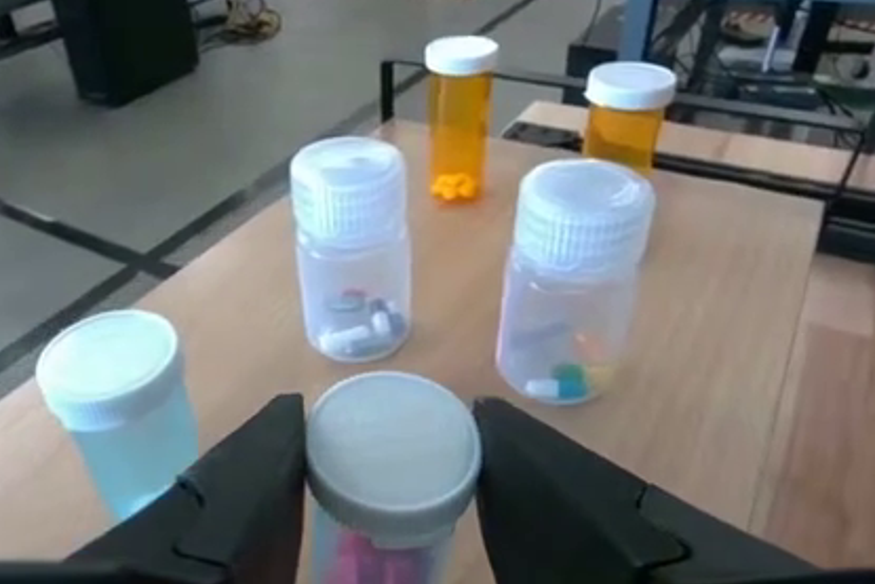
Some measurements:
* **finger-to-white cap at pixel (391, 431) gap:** 9 millimeters
